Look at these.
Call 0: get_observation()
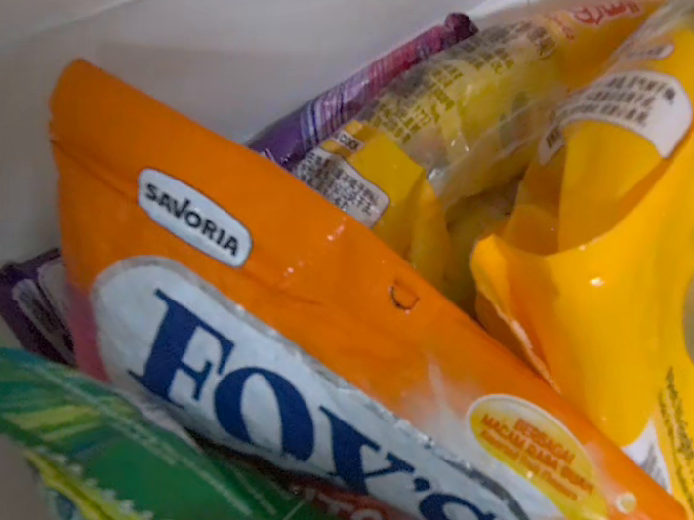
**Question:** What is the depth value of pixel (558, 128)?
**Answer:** Measured from the camera, pixel (558, 128) is 14.4 cm away.

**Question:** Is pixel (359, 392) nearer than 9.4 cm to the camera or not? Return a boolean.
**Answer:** false

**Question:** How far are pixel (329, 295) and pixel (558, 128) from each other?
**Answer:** The distance of pixel (329, 295) from pixel (558, 128) is about 6.2 cm.

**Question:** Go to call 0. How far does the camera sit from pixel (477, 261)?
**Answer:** Relative to the camera, pixel (477, 261) sits at a depth of 12.8 cm.

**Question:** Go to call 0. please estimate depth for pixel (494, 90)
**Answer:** In camera coordinates, pixel (494, 90) has a depth of 17.7 cm.

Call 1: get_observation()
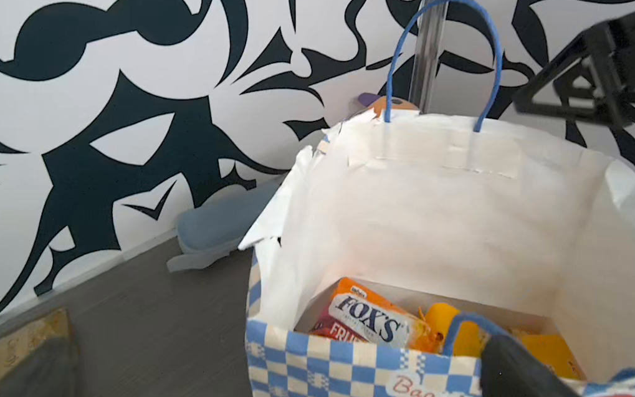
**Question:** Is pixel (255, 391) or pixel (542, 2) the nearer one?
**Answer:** Of pixel (255, 391) and pixel (542, 2), the one in front from the camera's view is pixel (255, 391).

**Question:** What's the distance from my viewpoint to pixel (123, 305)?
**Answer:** The z-distance from the camera to pixel (123, 305) is 54.5 cm.

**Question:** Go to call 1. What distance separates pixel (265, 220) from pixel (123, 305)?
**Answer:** The straight-line distance between pixel (265, 220) and pixel (123, 305) is 35.5 cm.

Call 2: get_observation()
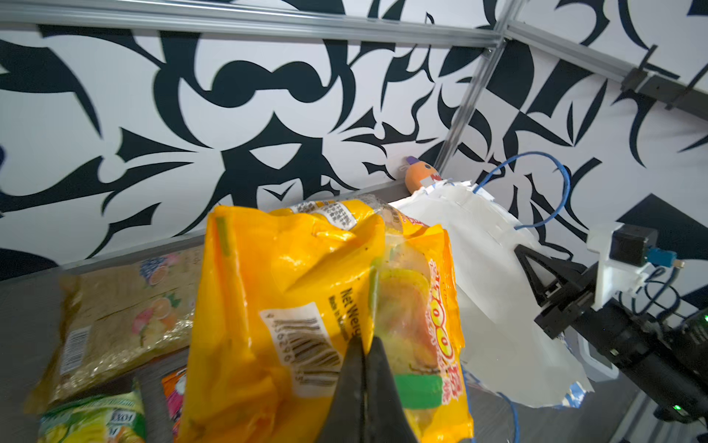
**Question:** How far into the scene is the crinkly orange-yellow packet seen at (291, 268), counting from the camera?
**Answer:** The image puts the crinkly orange-yellow packet seen at (291, 268) at a depth of 10.1 cm.

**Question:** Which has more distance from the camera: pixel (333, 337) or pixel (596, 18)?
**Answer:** Of pixel (596, 18) and pixel (333, 337), the more remote from the camera is pixel (596, 18).

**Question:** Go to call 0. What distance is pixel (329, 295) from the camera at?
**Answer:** Pixel (329, 295) appears at a camera distance of 12.8 cm.

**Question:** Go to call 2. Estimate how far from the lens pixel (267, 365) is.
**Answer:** The estimated depth of pixel (267, 365) from the camera is 8.9 cm.

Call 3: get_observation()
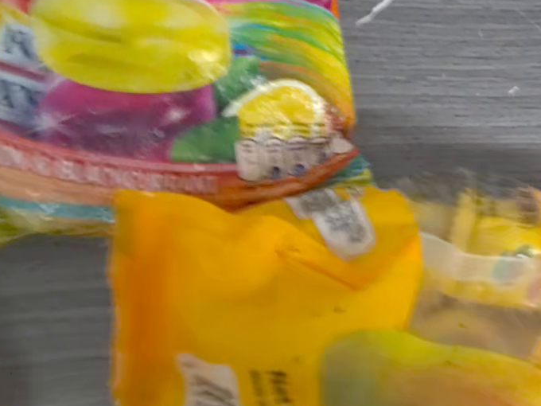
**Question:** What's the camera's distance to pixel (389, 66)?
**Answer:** The camera's distance to pixel (389, 66) comes out to 20.0 cm.

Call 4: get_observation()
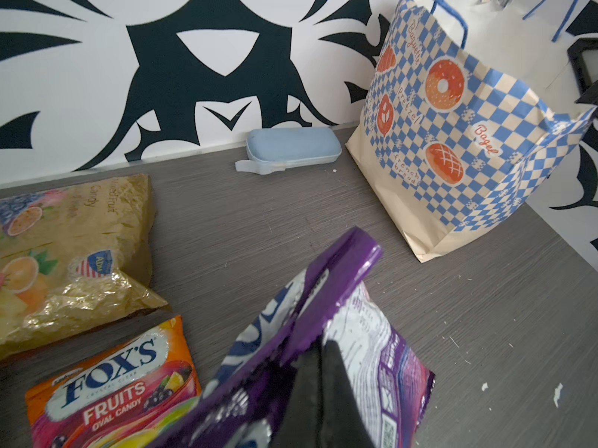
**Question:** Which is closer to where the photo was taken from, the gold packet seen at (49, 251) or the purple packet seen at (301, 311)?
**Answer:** The gold packet seen at (49, 251) and the purple packet seen at (301, 311) differ in depth, and the closer of them is the purple packet.

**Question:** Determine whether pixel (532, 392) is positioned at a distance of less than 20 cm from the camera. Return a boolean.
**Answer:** false

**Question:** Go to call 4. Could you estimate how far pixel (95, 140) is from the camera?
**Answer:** From the lens, pixel (95, 140) is about 41.0 cm away.

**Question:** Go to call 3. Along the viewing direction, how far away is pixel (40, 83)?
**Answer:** Along the camera's viewing axis, pixel (40, 83) is 16.1 cm out.

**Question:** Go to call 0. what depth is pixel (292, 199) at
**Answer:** Pixel (292, 199) sits 13.2 cm from the camera.

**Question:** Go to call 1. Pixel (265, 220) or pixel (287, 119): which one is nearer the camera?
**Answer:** Between pixel (287, 119) and pixel (265, 220), the nearer to the camera turns out to be pixel (265, 220).

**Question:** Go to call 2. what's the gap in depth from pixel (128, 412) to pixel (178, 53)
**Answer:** Measured from the camera, pixel (178, 53) sits behind pixel (128, 412) by 5.5 cm.

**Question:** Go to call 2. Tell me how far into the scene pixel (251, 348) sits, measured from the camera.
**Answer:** The image puts pixel (251, 348) at a depth of 8.9 cm.

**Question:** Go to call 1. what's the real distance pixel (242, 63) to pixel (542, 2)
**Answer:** Pixel (242, 63) and pixel (542, 2) sit about 49.7 cm from each other.

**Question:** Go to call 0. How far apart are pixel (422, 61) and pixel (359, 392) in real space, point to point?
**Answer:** From pixel (422, 61) to pixel (359, 392) it is 10.6 cm.

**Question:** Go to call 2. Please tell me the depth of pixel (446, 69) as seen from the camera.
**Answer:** Pixel (446, 69) appears at a camera distance of 71.5 cm.

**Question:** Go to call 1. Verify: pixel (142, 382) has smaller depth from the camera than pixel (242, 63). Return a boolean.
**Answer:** true

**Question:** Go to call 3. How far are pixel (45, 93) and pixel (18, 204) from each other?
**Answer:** The direct distance between pixel (45, 93) and pixel (18, 204) works out to 3.0 cm.

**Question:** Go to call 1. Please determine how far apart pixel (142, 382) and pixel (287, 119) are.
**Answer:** Going straight from pixel (142, 382) to pixel (287, 119) covers 44.1 cm.

